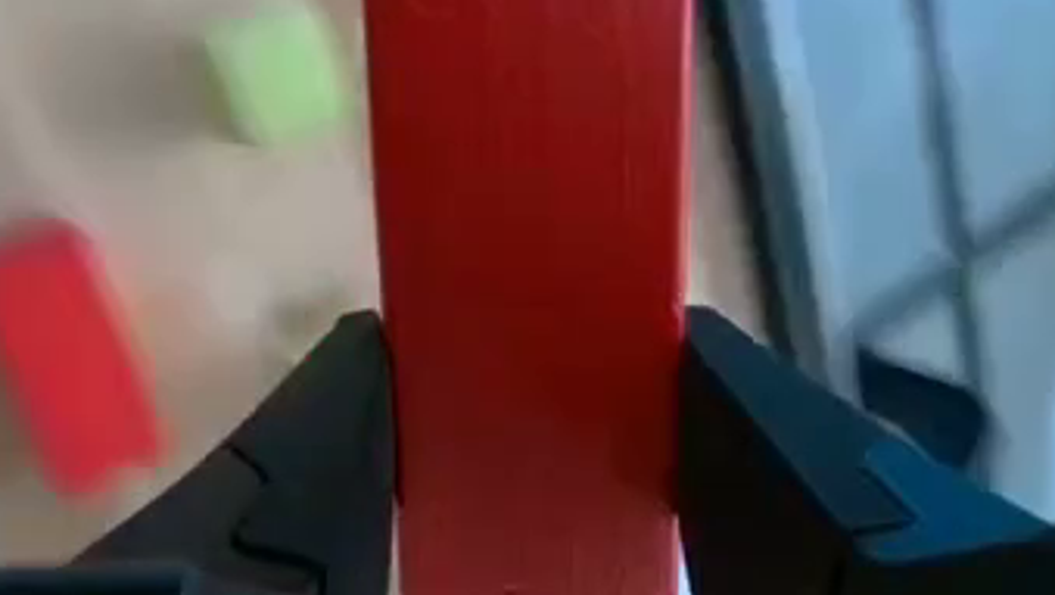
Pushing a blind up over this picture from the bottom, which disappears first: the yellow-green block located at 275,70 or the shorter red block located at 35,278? the shorter red block
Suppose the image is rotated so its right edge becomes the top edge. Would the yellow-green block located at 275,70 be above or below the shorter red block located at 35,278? above
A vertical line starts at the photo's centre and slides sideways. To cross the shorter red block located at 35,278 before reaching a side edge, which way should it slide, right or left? left
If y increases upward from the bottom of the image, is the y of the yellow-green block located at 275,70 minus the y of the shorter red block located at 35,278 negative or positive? positive
